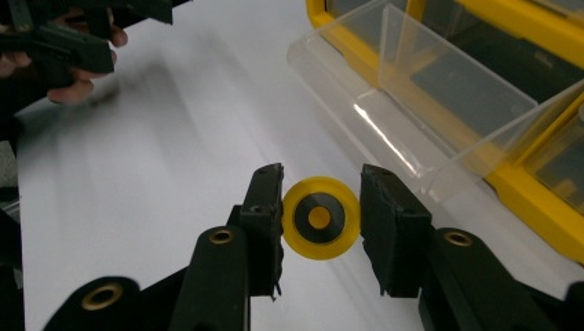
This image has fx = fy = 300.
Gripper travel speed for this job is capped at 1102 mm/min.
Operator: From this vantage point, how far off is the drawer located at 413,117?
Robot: 25.8cm.
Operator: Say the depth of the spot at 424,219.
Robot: 6.9cm.
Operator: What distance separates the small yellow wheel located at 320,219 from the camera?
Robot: 8.8cm.
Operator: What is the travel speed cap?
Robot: The travel speed cap is 1102 mm/min.
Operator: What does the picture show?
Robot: A black gripper has a round yellow and black piece between its jaws above a white table, with a yellow-framed organizer and a clear plastic drawer nearby and another black gripper-like device at the upper left.
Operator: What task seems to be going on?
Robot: Putting a small part into a drawer, or taking it out
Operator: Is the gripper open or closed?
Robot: Closed around a round piece
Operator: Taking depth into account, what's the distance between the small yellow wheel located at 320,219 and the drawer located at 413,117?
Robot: 20.3cm.
